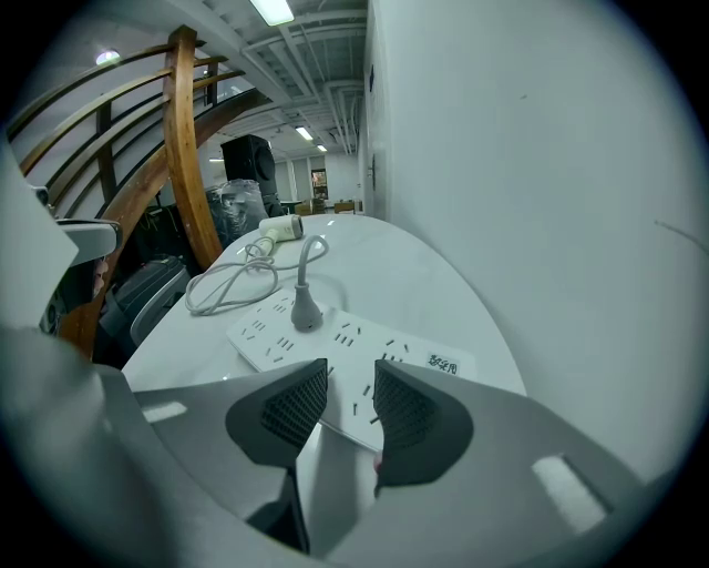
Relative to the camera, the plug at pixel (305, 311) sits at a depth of 0.144 meters.
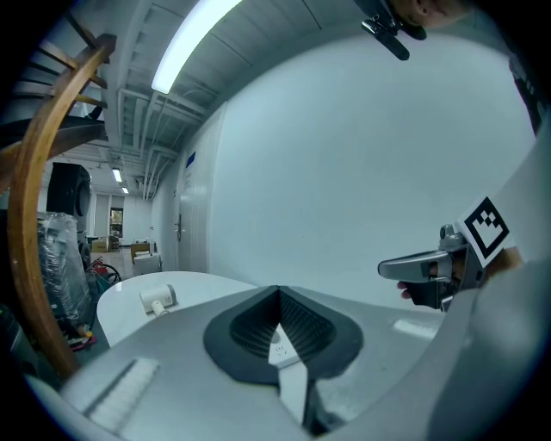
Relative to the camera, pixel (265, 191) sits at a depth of 0.557 meters.
